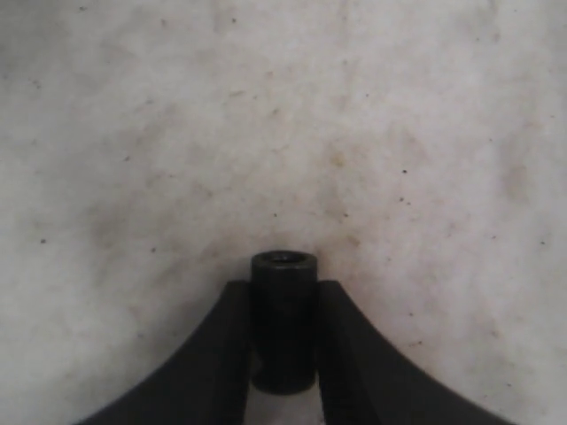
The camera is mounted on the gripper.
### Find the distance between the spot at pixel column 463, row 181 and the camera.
Around 13.4 centimeters

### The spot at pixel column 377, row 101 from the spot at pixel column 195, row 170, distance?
Around 5.6 centimeters

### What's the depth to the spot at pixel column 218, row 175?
Around 11.8 centimeters

